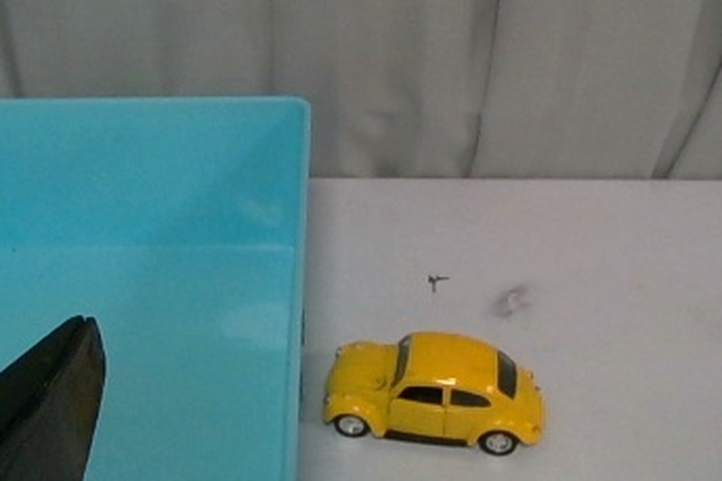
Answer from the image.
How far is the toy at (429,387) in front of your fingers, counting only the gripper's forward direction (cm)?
The approach-axis offset between the TCP and the toy at (429,387) is 20cm.
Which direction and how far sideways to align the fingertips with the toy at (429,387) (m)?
Compared with the fingertips, the toy at (429,387) sits off to the side by 0.03m to the right.
